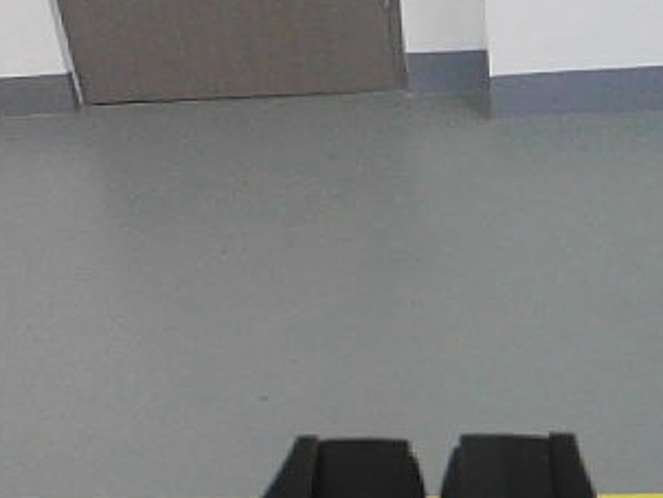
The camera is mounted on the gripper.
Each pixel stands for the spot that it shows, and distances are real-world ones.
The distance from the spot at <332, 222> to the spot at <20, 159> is 3 feet.
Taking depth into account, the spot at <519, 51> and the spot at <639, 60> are 1 foot apart.
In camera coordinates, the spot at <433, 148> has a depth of 8 feet.
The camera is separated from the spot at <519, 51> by 8 feet.
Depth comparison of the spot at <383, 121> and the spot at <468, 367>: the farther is the spot at <383, 121>.
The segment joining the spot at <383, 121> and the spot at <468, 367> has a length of 4 feet.
